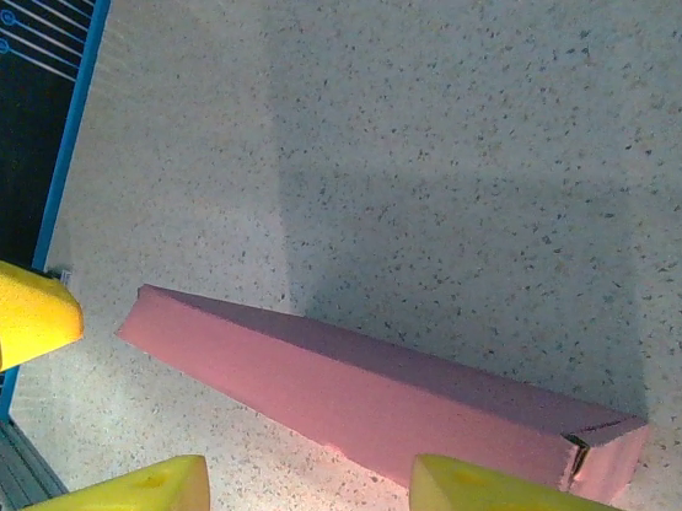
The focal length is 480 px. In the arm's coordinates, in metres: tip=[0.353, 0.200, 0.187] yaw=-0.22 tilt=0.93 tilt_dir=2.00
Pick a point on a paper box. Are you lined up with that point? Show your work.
Paper box: pixel (387, 388)
Spot straight below the gripper: (547, 437)
Gap right in the image ≈ -0.009 m
Gap up in the image ≈ 0.018 m
Image right, in the arm's axes = (cos(yaw), sin(yaw)) = (cos(-0.22), sin(-0.22)) = (0.976, -0.218)
Image up, in the arm's axes = (-sin(yaw), cos(yaw)) = (0.218, 0.976)
Move = gap right · image right + gap up · image up = -0.009 · (0.976, -0.218) + 0.018 · (0.218, 0.976) = (-0.005, 0.020) m
Goal = tip + move = (0.353, 0.200) + (-0.005, 0.020) = (0.348, 0.220) m
Length of the move = √((-0.005)² + 0.020²) = 0.021 m
Lined up (within 0.02 m)? 0.021 ≥ 0.02, so no
